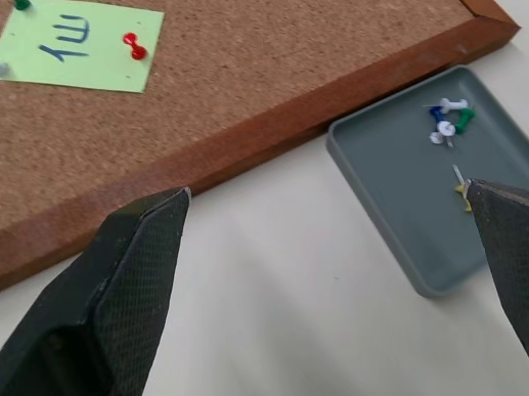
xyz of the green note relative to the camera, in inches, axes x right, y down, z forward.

(-4.5, -2.2, 7.7)

